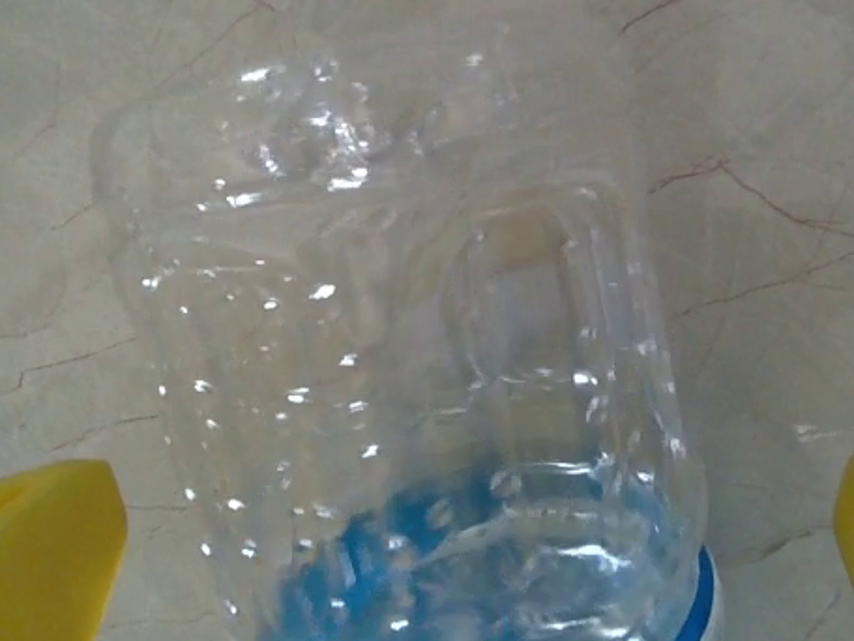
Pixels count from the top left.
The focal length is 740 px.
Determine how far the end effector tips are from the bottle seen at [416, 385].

Around 3.5 cm

